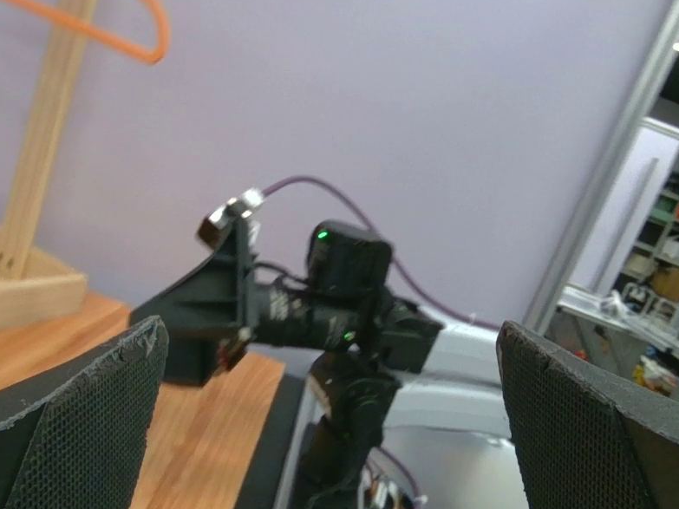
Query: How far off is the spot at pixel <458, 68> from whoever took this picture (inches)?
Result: I'd say 32.0 inches.
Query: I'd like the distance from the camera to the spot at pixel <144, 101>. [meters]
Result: 0.845 meters or so.
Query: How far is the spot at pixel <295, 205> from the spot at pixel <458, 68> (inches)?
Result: roughly 12.2 inches
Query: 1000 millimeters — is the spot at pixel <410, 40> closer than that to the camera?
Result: yes
